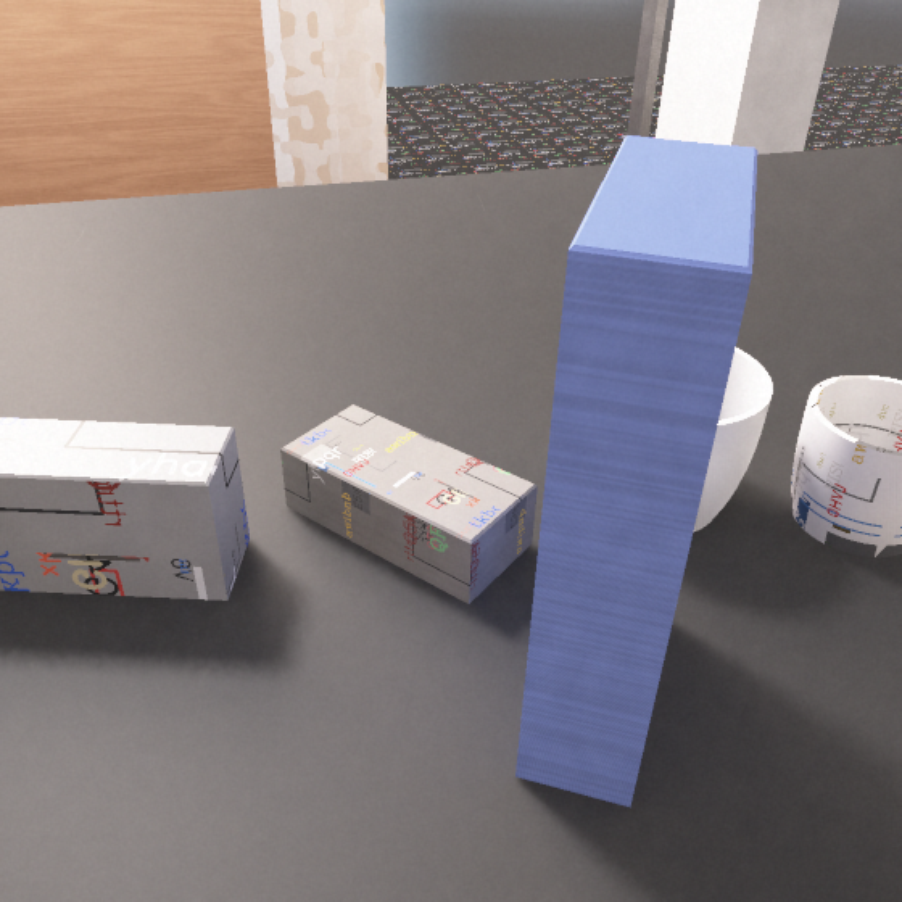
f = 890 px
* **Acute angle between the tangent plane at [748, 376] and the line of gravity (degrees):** 1
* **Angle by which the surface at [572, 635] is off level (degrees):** 90
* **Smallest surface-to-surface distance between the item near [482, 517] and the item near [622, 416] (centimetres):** 2.1
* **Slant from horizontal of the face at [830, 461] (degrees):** 89
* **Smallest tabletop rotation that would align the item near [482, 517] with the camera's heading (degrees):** 54
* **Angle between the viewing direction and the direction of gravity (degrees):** 55
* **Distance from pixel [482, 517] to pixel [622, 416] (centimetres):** 11.8
